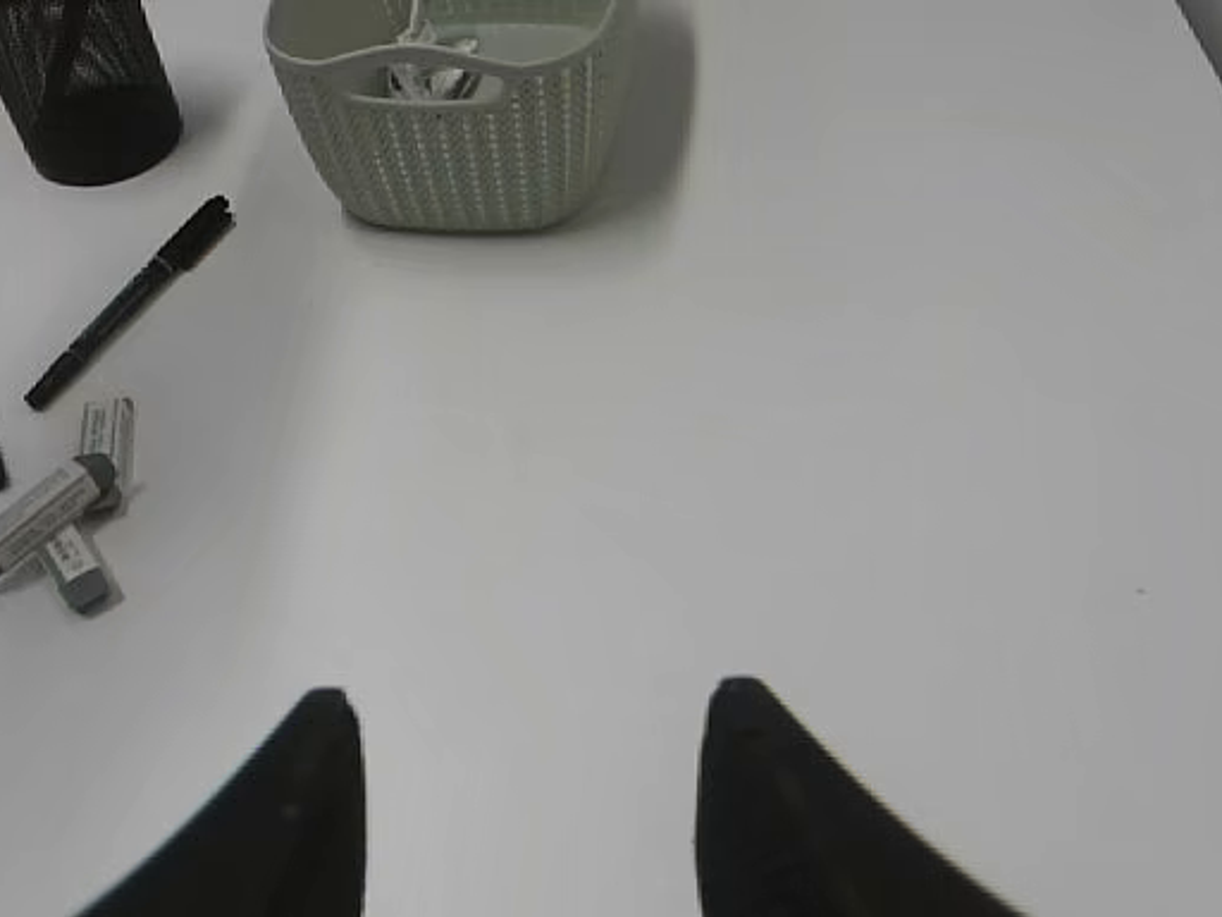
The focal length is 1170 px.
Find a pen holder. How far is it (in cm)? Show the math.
Position in the image: (77, 99)
Endpoints: (4, 104), (157, 48)
Size in the image = √((157 − 4)² + (104 − 48)²) = 163 px
Actual size ≈ 7.6 cm
Distance from the camera = focal length × actual size ÷ size in the image = 1170 × 7.6 ÷ 163 = 54.6 cm
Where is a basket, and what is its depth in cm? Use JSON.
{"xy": [459, 132], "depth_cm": 48.0}
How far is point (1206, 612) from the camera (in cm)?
38.9
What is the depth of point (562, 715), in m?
0.383
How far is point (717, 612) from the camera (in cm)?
40.3
